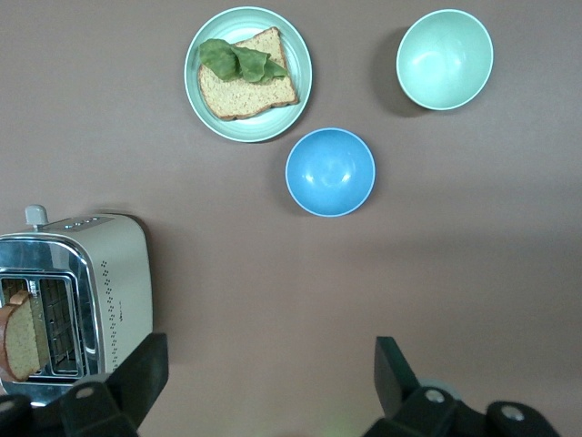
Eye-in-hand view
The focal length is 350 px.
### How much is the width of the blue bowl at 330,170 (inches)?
5.4 in

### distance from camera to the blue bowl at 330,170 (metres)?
0.576 m

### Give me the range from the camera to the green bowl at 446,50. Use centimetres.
53.1 cm

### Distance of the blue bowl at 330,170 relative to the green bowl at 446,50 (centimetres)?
25.0 cm

